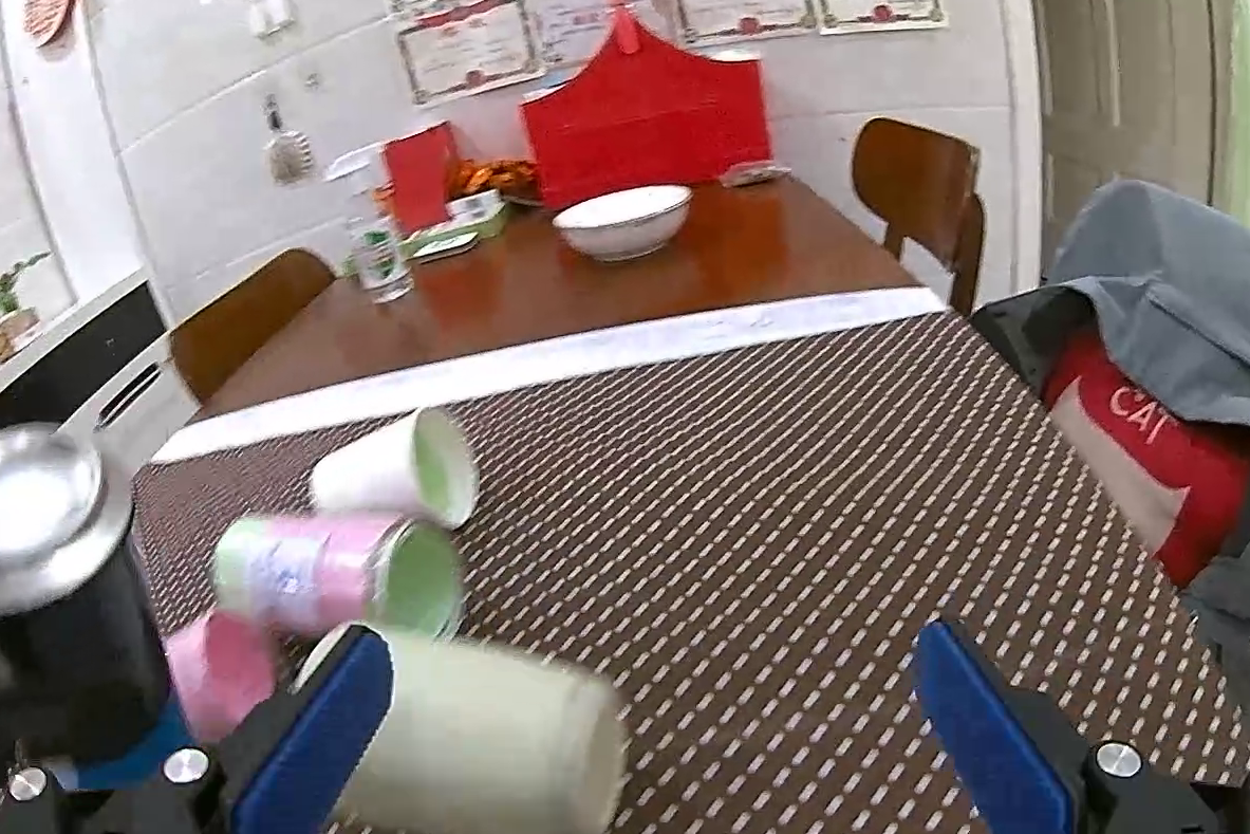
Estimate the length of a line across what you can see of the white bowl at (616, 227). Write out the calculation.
Actual span ≈ 14.9 cm
Edges: (566, 239), (687, 209)
Span in pixels = √((687 - 566)² + (239 - 209)²) = 125 px
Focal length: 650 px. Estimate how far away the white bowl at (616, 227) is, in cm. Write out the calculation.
Distance from the camera = focal length · actual span / span in pixels = 650 · 14.9 / 125 = 77.5 cm
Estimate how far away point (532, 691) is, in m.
0.195
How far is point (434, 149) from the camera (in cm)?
107.9
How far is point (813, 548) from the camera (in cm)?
31.7
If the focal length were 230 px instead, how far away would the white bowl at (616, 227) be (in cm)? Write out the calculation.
Distance from the camera = focal length · actual span / span in pixels = 230 · 14.9 / 125 = 27.4 cm
